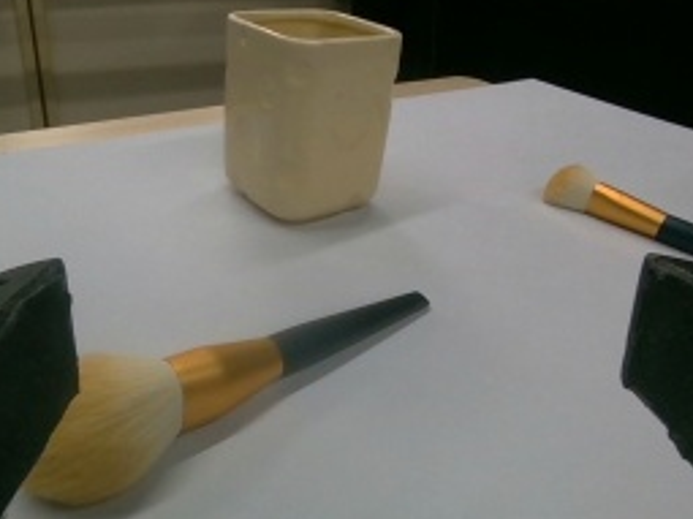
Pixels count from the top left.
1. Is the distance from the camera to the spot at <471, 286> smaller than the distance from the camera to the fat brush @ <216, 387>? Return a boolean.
false
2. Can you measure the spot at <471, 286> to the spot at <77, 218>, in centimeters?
22.4
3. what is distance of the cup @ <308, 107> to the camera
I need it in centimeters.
30.7
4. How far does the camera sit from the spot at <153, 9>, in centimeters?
145.2
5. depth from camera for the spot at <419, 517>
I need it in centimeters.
19.5
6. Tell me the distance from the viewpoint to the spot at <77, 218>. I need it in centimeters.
32.7
